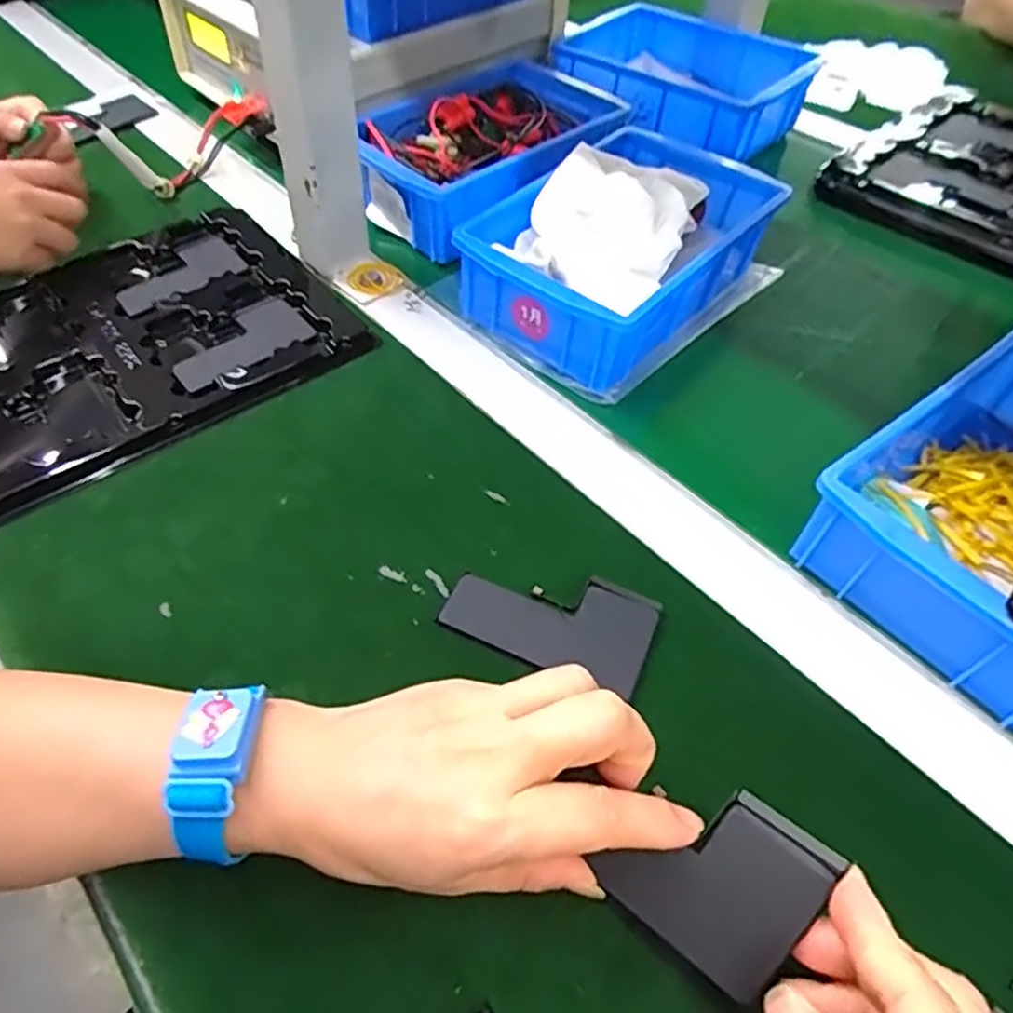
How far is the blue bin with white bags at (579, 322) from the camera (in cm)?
47.1
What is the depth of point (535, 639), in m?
0.350
